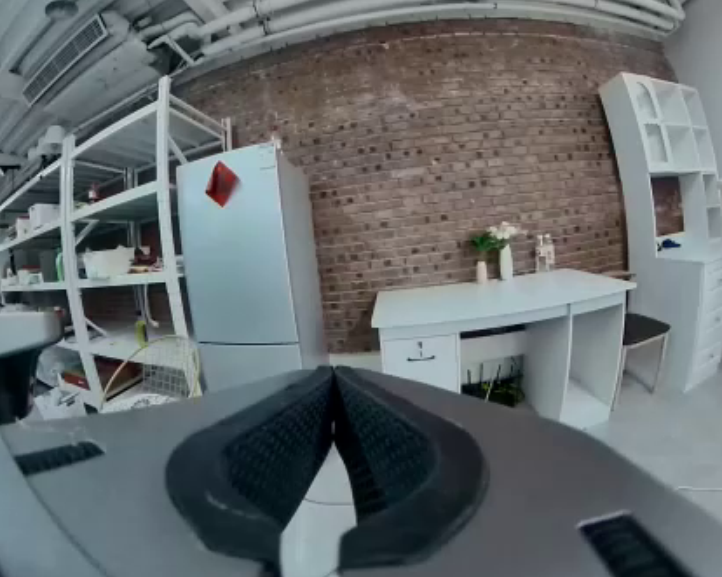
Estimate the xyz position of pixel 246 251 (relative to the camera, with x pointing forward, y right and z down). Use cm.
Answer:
(99.9, -46.3, -13.9)

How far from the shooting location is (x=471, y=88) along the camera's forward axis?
1307mm

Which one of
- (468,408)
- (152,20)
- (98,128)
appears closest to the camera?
(468,408)

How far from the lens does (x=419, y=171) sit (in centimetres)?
145.0

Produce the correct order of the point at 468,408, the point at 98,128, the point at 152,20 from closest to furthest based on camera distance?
the point at 468,408 < the point at 152,20 < the point at 98,128

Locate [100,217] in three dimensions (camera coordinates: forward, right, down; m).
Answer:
(1.141, -1.614, -0.369)

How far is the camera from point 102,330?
51.00 inches

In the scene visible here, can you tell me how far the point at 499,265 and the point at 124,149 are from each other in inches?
97.79

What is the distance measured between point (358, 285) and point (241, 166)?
0.96 m

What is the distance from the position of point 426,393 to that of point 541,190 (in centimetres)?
183.1

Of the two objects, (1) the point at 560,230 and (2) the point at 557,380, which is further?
(1) the point at 560,230

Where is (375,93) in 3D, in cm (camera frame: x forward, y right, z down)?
(136.1, 11.8, -120.8)

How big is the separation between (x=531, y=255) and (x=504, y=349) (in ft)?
1.93

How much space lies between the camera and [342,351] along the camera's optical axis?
171.6 centimetres

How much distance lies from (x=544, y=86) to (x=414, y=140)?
1.04 meters

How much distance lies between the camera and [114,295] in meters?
1.87

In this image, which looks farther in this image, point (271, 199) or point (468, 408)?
point (271, 199)

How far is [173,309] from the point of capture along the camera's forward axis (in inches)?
40.46

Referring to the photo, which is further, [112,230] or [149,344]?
[112,230]

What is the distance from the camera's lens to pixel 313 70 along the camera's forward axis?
134.7cm

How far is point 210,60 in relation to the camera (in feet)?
3.98

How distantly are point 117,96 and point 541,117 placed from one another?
129.08 inches

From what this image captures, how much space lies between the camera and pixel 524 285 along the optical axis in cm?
130.7
